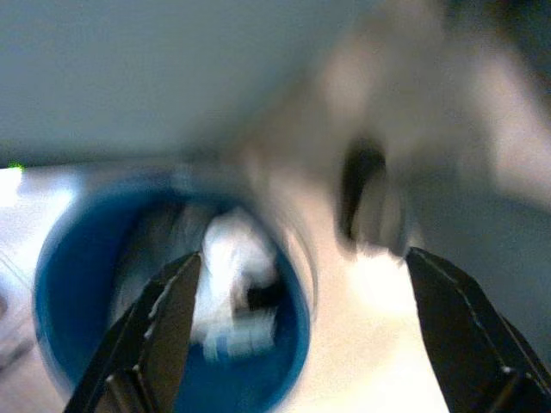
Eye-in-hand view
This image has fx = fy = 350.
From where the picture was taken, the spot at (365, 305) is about 607mm away.
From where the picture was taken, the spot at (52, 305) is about 352mm away.
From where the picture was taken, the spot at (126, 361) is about 68mm away.
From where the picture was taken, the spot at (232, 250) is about 409mm away.
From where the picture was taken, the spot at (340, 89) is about 581mm away.
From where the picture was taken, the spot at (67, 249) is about 359mm away.
